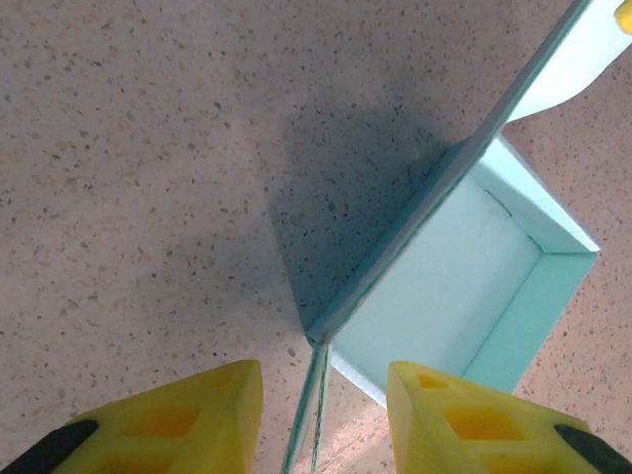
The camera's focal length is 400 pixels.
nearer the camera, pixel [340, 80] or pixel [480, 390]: Pixel [480, 390]
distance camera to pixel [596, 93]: 295 mm
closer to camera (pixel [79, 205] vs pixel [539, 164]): Pixel [79, 205]
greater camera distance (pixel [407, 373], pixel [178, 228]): Pixel [178, 228]
